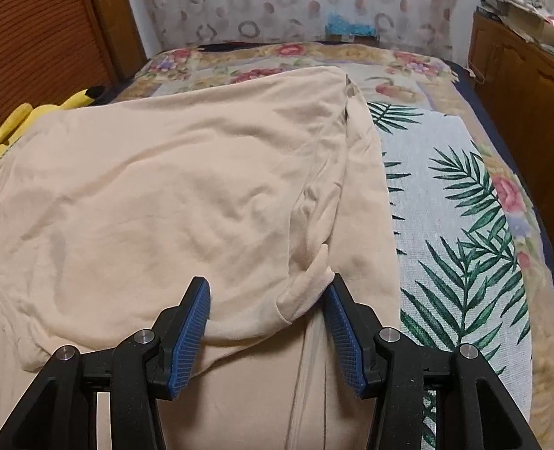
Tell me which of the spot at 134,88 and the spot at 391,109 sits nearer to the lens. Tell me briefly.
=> The spot at 391,109 is closer.
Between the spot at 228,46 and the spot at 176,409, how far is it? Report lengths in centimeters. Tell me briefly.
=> ~143.9 cm
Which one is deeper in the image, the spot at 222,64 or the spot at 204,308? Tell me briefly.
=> The spot at 222,64 is further.
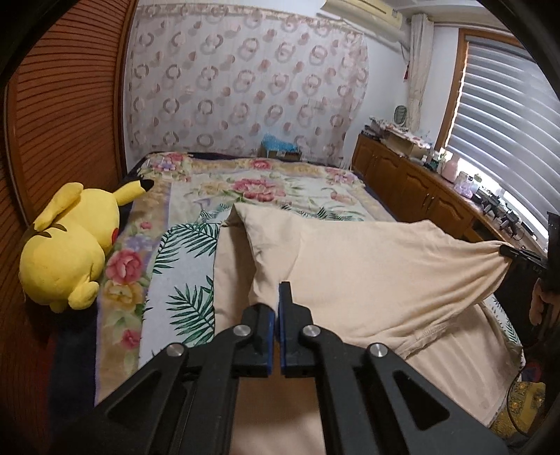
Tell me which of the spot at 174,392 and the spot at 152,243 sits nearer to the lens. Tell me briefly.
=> The spot at 174,392 is closer.
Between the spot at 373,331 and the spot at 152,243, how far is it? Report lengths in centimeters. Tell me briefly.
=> ~62.5 cm
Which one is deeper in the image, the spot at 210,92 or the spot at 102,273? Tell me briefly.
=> The spot at 210,92 is further.
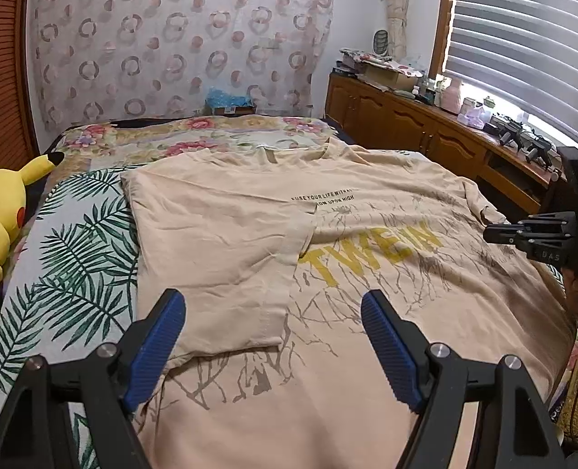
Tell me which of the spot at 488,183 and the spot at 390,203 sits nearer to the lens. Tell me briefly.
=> The spot at 390,203 is closer.
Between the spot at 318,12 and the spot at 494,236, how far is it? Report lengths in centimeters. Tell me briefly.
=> ~223.1 cm
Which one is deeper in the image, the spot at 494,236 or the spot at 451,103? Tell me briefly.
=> The spot at 451,103 is further.
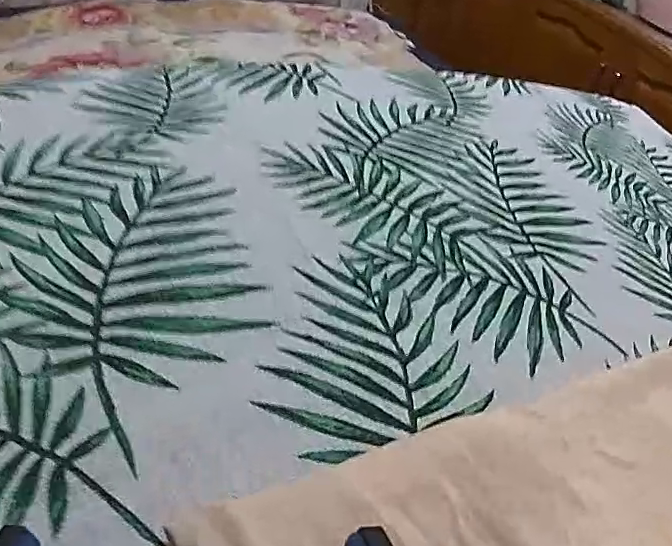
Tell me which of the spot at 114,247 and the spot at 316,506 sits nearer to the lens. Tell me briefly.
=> The spot at 316,506 is closer.
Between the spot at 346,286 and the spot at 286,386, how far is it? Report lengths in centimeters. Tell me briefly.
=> ~5.6 cm
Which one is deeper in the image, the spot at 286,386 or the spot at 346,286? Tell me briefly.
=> The spot at 346,286 is further.
